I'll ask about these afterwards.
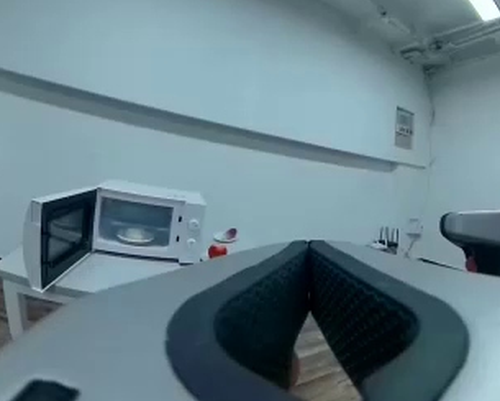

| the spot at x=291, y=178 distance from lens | 8ft |
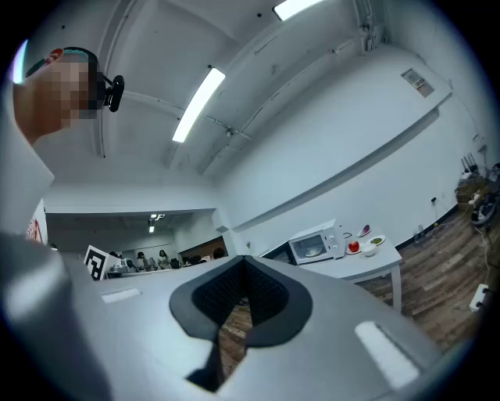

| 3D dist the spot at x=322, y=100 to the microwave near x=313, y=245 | 7ft |
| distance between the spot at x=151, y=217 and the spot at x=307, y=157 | 17ft |
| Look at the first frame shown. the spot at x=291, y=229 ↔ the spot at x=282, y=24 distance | 7ft |
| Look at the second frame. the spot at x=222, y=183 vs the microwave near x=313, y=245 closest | The microwave near x=313, y=245 |
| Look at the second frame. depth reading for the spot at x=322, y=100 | 5ft |
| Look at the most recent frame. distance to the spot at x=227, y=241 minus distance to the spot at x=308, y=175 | 4ft |
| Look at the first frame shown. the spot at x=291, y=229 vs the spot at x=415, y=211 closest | The spot at x=291, y=229 |
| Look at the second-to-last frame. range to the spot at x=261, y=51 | 6ft |
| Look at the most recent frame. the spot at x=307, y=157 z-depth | 6ft |
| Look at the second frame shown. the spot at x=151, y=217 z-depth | 12ft |
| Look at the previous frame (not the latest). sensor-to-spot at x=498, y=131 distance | 7ft |
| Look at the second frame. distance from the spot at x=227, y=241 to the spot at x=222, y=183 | 5ft |
